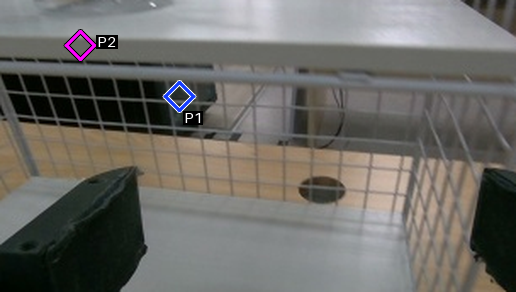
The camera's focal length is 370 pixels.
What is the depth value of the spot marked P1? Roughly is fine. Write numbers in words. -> One hundred twenty centimetres
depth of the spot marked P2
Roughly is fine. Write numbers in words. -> Eighteen centimetres
